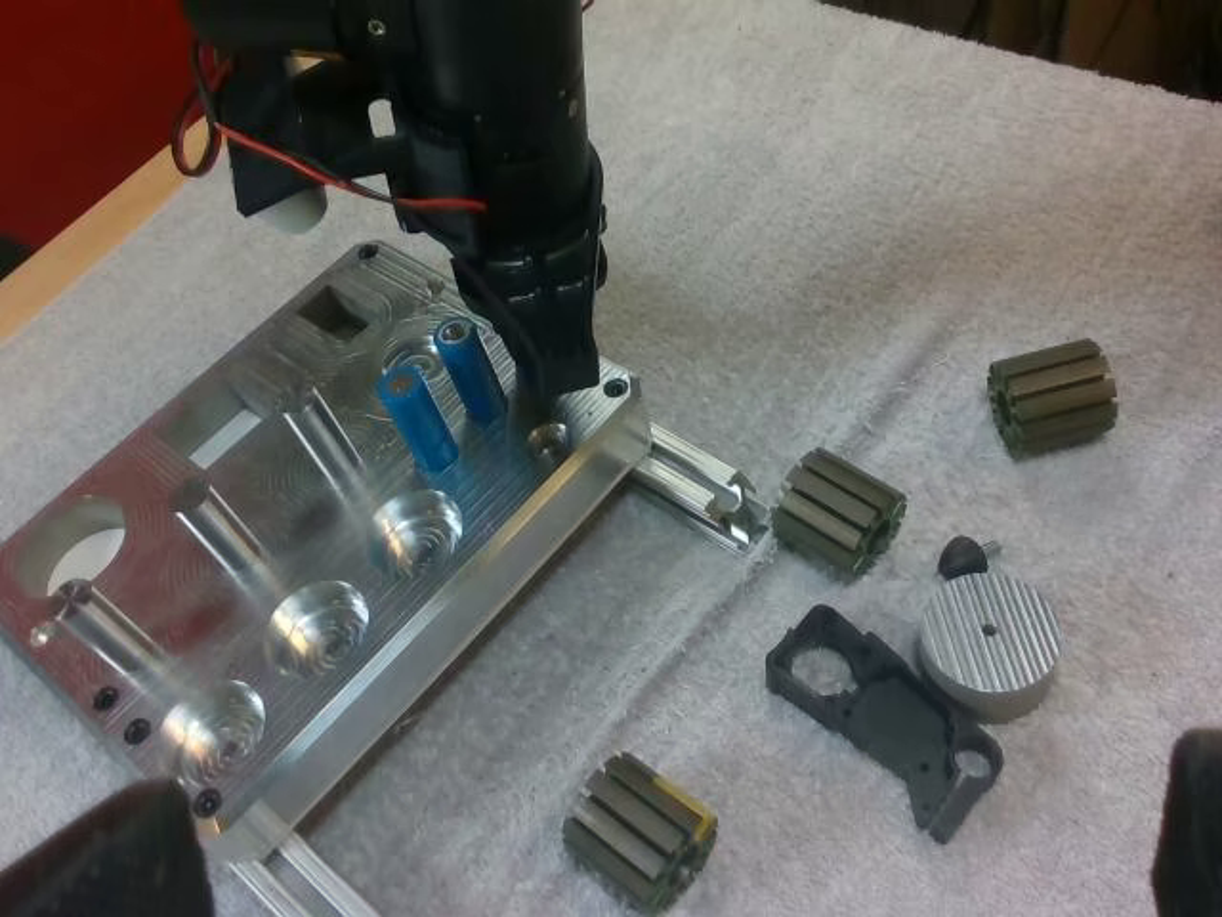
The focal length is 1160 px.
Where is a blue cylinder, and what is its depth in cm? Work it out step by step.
Pixel: (461, 348)
Endpoints: (448, 319), (492, 421)
Span in the image = √((492 - 448)² + (421 - 319)²) = 111 px
Actual span ≈ 4.5 cm
Depth = focal length · actual span / span in the image = 1160 · 4.5 / 111 = 47.0 cm
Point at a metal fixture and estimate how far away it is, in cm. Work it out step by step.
Pixel: (837, 514)
Endpoints: (787, 489), (890, 540)
Span in the image = √((890 - 787)² + (540 - 489)²) = 115 px
Actual span ≈ 4.5 cm
Depth = focal length · actual span / span in the image = 1160 · 4.5 / 115 = 45.4 cm
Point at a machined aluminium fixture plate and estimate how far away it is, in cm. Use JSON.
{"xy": [294, 581], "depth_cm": 44.7}
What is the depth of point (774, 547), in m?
0.477
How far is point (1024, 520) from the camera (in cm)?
46.6
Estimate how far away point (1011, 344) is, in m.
0.516
